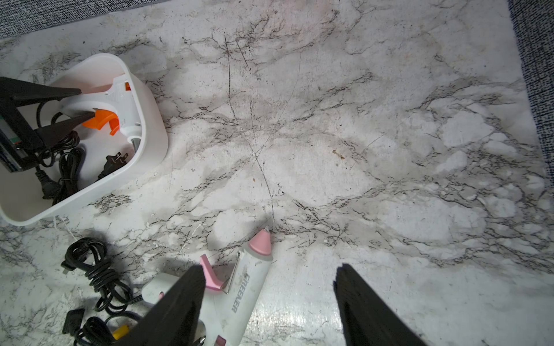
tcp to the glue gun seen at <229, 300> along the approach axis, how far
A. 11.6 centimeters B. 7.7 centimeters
B. 7.7 centimeters
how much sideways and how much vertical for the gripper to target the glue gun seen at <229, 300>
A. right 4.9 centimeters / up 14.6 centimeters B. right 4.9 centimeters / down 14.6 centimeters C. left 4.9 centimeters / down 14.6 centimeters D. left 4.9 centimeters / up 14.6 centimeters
C. left 4.9 centimeters / down 14.6 centimeters
